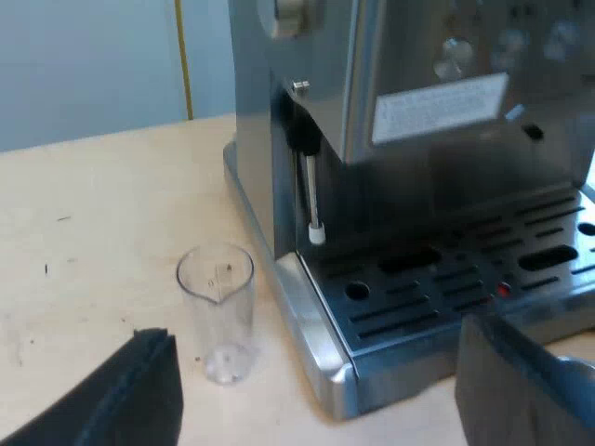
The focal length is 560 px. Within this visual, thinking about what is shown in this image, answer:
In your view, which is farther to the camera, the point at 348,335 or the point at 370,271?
the point at 370,271

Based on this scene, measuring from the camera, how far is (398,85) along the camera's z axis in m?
0.26

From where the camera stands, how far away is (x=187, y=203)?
59.9 centimetres

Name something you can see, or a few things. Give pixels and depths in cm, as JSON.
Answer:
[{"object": "steel espresso machine", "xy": [418, 139], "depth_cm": 28.3}]

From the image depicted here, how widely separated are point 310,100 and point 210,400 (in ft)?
0.82

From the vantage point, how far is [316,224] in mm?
437

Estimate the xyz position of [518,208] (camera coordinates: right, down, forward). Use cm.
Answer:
(19.5, -2.6, 51.9)

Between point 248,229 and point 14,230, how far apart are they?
23.4 cm

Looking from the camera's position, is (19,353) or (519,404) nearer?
(519,404)

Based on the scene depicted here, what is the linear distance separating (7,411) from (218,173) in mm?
318

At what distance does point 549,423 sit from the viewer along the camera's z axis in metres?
0.08

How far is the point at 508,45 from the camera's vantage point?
0.26 m

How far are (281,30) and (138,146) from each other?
415mm

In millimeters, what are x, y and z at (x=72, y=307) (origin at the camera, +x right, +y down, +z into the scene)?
(-203, 61, 497)

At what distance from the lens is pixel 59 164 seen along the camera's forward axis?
2.100ft

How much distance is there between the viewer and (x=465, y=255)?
474 millimetres

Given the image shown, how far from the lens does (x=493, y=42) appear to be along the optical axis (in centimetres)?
25.8

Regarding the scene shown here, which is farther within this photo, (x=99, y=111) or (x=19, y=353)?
(x=99, y=111)
